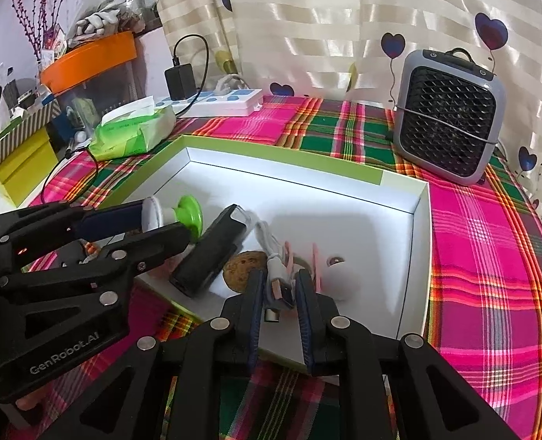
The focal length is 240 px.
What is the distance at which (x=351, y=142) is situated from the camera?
0.274 meters

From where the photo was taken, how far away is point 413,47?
25.5cm

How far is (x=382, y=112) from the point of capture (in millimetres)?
351

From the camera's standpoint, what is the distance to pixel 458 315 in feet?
0.381

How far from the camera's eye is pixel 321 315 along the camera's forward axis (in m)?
0.084

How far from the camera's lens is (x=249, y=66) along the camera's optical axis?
386 mm

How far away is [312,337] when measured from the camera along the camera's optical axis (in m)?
0.074

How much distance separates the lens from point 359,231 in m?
0.174

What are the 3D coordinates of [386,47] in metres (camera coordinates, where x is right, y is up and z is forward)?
(0.177, 0.267, 0.270)

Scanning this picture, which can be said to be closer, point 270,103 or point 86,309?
point 86,309

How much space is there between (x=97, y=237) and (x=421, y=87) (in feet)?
0.975

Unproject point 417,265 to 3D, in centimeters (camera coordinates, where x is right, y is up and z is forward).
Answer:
(9.3, -2.9, 13.0)

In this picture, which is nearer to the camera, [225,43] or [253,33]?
[253,33]

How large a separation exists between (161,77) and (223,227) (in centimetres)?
53.9

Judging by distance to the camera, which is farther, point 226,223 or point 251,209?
point 251,209

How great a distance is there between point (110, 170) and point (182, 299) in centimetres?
25.2

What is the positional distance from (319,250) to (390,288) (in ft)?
0.185

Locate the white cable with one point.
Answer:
[274,267]
